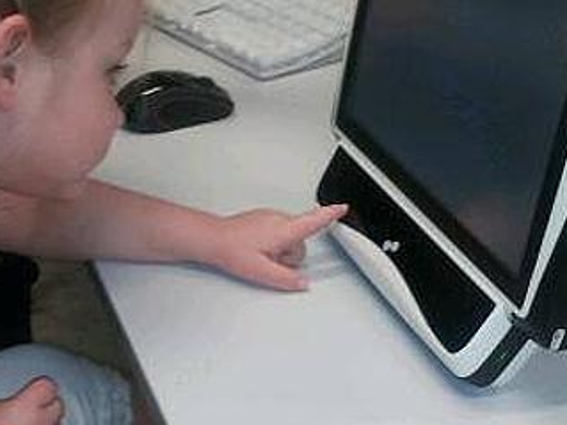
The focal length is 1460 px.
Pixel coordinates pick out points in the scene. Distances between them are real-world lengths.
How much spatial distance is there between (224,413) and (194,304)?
0.39 ft

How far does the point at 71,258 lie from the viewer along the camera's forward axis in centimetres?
101

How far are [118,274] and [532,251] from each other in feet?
0.98

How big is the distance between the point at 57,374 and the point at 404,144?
0.36 meters

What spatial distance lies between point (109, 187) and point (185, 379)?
21cm

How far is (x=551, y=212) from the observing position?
0.79 m

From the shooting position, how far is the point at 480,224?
0.87 m

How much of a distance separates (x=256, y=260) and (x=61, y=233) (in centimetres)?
15

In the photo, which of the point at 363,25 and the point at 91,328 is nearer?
the point at 363,25

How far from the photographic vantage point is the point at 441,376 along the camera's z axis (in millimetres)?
879

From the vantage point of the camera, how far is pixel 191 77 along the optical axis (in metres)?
1.17

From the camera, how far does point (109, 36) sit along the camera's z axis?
87 centimetres

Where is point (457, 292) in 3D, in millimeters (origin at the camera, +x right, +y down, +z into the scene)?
(105, 48, 884)

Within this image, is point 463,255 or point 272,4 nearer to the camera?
point 463,255

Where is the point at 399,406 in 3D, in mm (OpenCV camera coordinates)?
(67, 112, 850)

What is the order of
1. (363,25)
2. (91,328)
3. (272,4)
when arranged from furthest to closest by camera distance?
(91,328) → (272,4) → (363,25)

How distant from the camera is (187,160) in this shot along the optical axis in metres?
1.11

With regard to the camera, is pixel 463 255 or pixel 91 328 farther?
pixel 91 328

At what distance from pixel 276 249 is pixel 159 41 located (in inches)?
15.4

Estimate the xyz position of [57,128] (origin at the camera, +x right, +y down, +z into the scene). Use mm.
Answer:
(-136, -50, 874)

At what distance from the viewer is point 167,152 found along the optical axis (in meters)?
1.12

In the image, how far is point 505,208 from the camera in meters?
0.84

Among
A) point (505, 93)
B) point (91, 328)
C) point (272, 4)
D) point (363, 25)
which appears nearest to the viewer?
point (505, 93)
